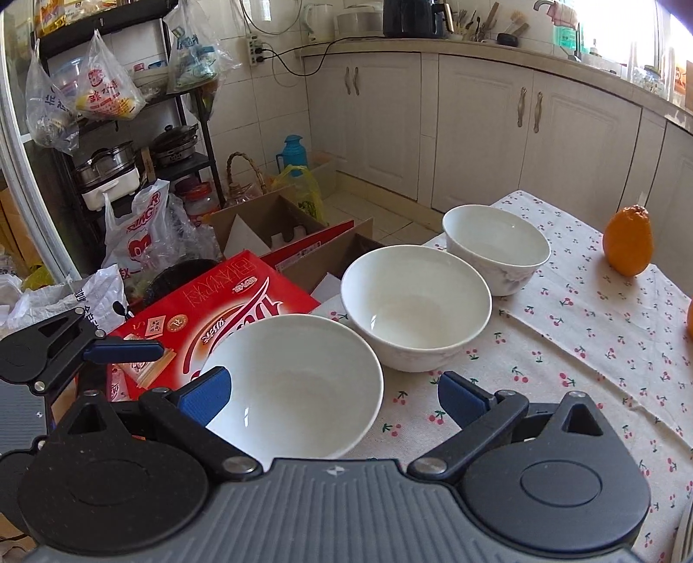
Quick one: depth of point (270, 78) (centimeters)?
136.0 centimeters
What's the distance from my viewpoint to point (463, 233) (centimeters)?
31.2 centimeters
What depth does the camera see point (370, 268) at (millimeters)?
259 millimeters
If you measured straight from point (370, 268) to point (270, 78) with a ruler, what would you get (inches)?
63.1 inches
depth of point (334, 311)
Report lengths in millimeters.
291 millimeters
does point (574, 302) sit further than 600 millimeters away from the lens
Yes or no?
no
